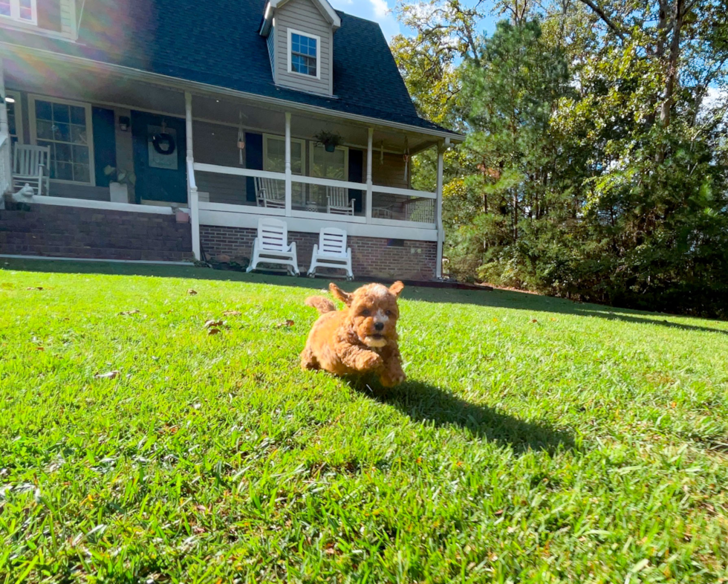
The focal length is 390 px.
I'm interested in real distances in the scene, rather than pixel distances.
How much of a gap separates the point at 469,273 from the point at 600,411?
49.4 ft

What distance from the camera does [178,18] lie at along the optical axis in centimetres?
1192

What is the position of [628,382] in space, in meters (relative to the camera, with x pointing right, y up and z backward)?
(1.71, -0.58, -2.51)

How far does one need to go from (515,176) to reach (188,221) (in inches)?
404

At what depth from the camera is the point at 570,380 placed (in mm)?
2490

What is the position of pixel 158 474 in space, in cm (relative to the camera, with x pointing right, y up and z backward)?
(-70, -62, -133)

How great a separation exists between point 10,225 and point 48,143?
153 inches

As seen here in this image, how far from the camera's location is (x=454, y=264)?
56.3 ft

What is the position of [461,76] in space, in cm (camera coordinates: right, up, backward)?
(391, 863, -1549)

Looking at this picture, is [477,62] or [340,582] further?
[477,62]

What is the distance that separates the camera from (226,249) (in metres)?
9.96

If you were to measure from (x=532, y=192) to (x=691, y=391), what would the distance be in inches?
507

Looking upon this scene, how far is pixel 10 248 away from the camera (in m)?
7.48

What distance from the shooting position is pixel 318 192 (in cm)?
1298

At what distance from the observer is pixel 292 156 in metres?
13.0

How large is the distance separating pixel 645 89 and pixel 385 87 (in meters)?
7.86

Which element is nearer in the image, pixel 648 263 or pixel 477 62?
pixel 648 263

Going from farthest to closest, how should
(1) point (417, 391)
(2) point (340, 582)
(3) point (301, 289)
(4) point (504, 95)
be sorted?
(4) point (504, 95) → (3) point (301, 289) → (1) point (417, 391) → (2) point (340, 582)

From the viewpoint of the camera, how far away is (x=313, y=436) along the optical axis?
64.2 inches

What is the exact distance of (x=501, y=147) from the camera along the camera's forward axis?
1408cm

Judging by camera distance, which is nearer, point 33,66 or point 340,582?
point 340,582

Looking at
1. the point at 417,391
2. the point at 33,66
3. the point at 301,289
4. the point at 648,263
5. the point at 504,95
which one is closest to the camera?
the point at 417,391

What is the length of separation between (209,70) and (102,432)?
12.0 metres
